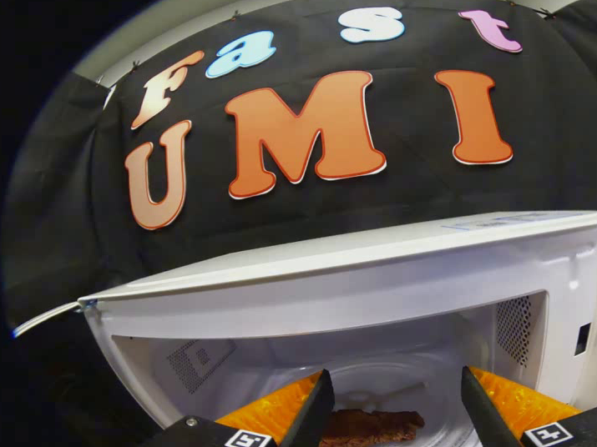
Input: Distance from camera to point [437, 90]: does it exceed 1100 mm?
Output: No.
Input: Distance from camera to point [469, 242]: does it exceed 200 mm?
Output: No.
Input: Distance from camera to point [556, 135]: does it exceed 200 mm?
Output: Yes.
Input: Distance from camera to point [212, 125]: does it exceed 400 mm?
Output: Yes.
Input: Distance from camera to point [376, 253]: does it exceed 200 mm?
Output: No.
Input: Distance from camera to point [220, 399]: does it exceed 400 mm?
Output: No.
